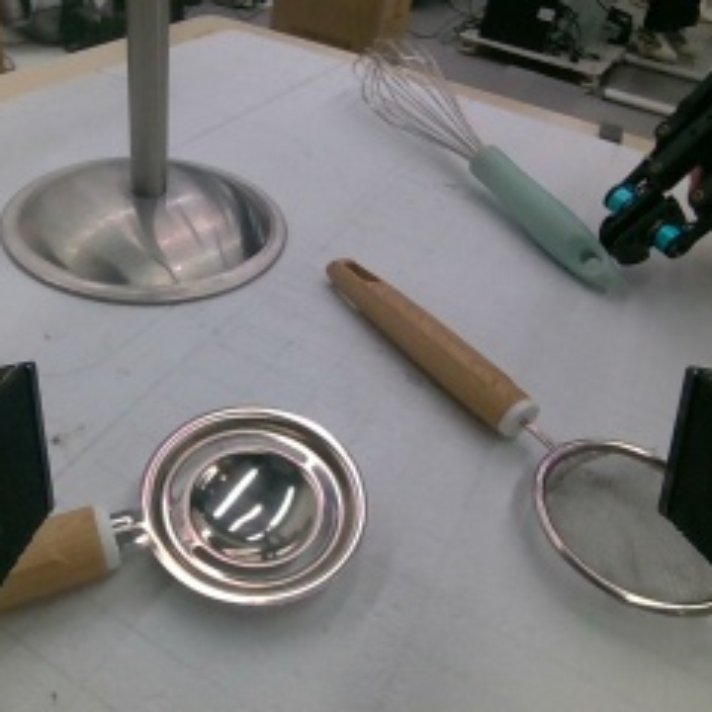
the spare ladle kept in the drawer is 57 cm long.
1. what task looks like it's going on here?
it looks like a robot is handling or sorting kitchen utensils on a table, maybe to put them on the metal stand.
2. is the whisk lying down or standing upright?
the whisk is lying down on the table.
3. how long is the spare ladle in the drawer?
the spare ladle is 57 cm long.
4. Hey, how wide's the wooden handle at pixel (x=425, y=348)?
The wooden handle at pixel (x=425, y=348) measures 2.0 cm across.
5. What's the depth to the thing at pixel (x=256, y=505)?
Seen from the camera, the thing at pixel (x=256, y=505) lies at a depth of 20.1 cm.
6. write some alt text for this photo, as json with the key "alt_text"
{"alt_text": "a whisk, a mesh strainer and a round metal utensil with a wooden handle on a pale table, next to a metal stand, with black robot parts at the edges"}
